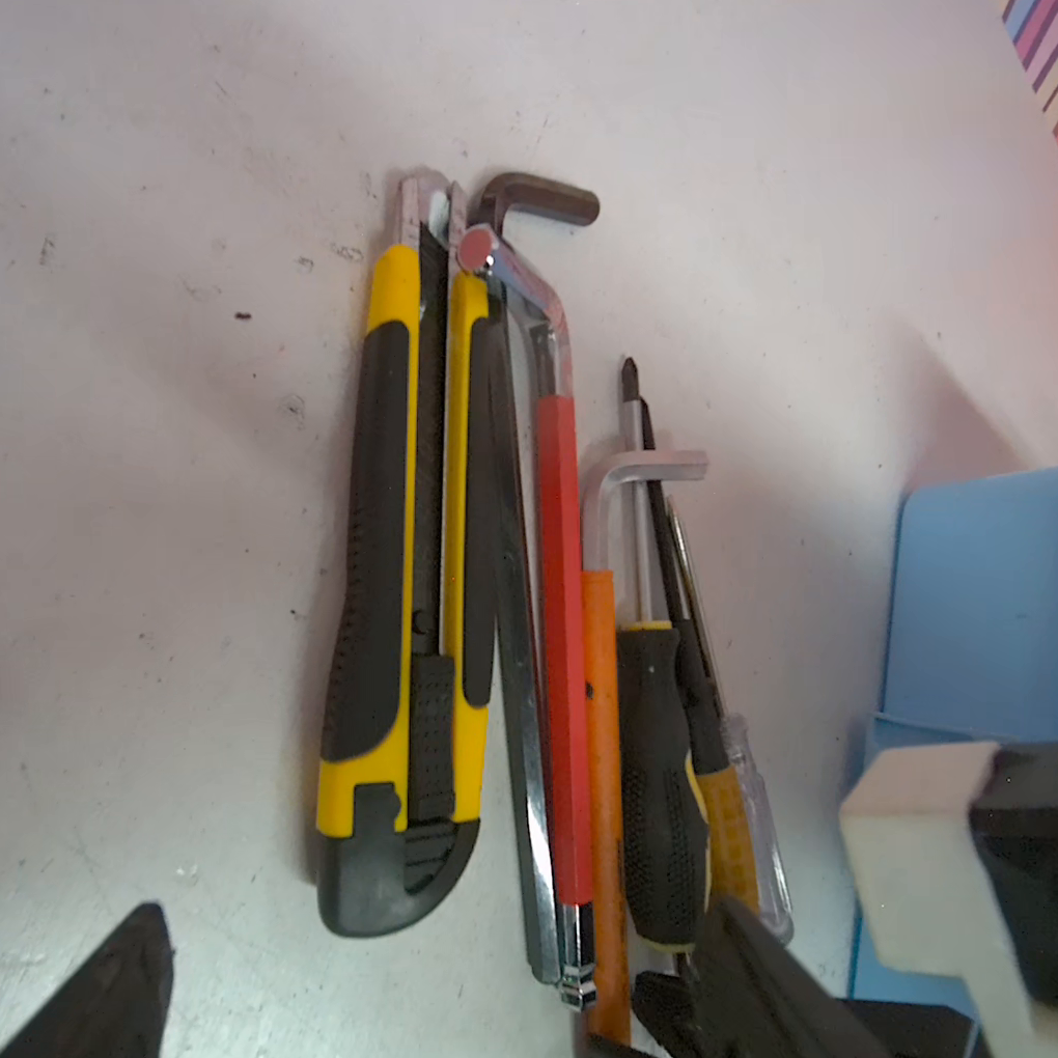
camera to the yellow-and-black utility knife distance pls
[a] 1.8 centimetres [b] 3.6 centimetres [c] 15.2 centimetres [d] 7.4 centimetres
[c] 15.2 centimetres

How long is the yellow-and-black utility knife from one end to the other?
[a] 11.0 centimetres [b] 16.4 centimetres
[b] 16.4 centimetres

